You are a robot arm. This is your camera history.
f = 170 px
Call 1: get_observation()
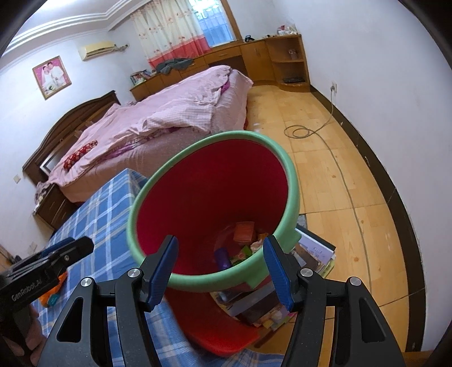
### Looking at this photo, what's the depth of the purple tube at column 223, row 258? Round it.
approximately 39 cm

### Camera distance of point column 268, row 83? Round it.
approximately 232 cm

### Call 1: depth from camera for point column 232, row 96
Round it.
approximately 108 cm

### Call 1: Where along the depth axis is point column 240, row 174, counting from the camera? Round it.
approximately 32 cm

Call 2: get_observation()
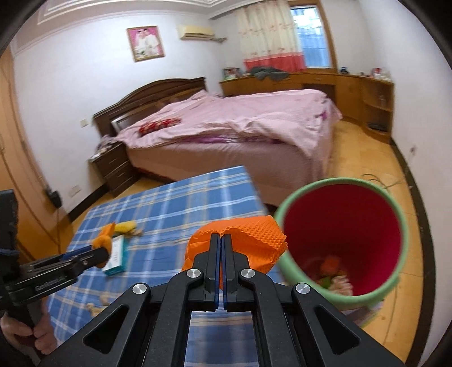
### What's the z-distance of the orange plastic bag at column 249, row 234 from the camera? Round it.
approximately 12 cm

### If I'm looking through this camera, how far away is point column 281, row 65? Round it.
approximately 245 cm

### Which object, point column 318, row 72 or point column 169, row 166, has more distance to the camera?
point column 318, row 72

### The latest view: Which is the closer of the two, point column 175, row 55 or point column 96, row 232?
point column 96, row 232

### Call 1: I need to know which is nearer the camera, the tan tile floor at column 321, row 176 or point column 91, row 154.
the tan tile floor at column 321, row 176

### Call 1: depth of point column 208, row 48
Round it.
approximately 234 cm

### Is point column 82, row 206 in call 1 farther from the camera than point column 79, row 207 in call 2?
no

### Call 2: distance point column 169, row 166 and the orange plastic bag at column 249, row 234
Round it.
approximately 135 cm

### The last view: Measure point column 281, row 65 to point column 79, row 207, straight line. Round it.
approximately 392 cm

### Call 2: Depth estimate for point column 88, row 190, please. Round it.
approximately 172 cm

